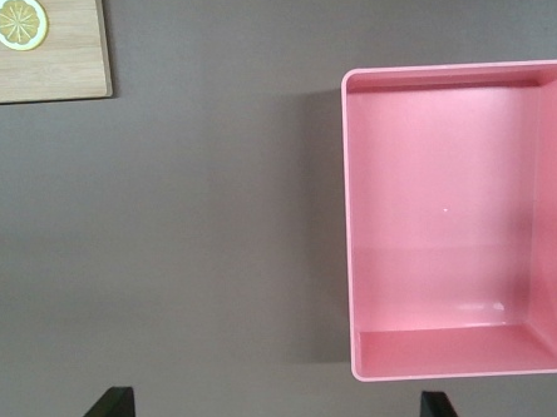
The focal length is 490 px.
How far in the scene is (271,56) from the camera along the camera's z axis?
550 millimetres

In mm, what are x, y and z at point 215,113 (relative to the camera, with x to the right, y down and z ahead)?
(-71, -109, 567)

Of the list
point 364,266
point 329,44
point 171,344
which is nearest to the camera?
point 329,44

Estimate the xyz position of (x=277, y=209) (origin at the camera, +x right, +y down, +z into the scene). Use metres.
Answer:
(0.000, 0.002, 0.581)

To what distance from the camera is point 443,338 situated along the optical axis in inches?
22.29

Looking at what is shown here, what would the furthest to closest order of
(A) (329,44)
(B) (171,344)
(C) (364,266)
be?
(B) (171,344), (C) (364,266), (A) (329,44)

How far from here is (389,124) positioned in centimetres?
55.2

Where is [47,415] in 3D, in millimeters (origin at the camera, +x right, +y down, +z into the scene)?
(-306, 275, 655)

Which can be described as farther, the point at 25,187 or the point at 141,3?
the point at 25,187

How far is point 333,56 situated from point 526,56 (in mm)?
216

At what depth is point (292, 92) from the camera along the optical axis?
1.821ft

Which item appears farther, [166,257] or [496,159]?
[166,257]

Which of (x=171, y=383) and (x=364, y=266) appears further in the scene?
(x=171, y=383)

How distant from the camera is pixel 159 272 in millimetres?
607

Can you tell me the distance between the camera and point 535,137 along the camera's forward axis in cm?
54.1

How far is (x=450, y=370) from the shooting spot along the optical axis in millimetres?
502

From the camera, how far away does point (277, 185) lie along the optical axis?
0.576 meters

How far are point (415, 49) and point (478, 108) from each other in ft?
0.322

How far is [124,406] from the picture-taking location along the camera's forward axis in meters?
0.145

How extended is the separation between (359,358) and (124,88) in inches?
15.89

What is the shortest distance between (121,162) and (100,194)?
0.047 m

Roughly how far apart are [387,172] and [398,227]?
68 mm

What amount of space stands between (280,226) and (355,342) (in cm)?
16.2
